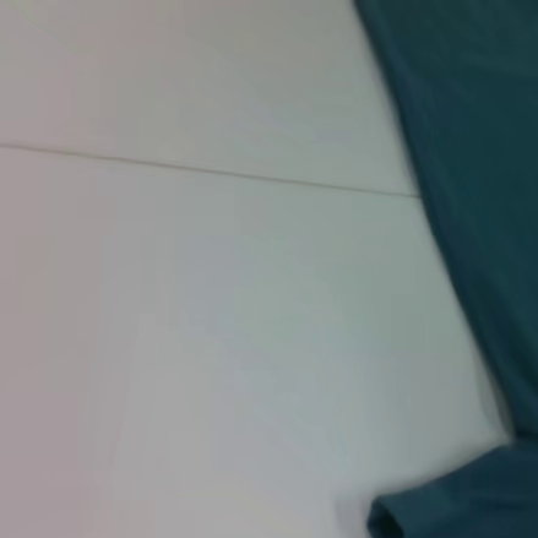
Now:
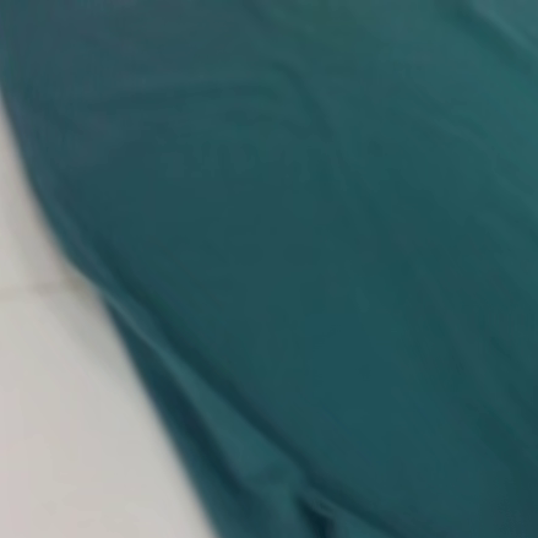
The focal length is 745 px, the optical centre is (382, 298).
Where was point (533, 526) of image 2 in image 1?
out of view
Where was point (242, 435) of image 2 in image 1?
out of view
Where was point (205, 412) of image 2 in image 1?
out of view
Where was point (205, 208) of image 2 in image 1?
[534, 165]
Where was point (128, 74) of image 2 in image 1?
[460, 40]
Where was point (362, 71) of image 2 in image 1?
out of view
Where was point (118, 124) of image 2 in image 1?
[458, 78]
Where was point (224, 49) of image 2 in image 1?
[532, 40]
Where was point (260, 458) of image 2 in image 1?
out of view
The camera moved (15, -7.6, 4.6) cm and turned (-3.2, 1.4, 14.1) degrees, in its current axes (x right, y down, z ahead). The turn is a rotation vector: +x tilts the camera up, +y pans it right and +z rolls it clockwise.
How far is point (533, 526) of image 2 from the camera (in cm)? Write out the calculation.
Match in image 1: out of view, so can't triangulate
Estimated depth ≈ 30.5 cm
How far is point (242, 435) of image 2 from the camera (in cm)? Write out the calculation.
Match in image 1: out of view, so can't triangulate
Estimated depth ≈ 31.2 cm
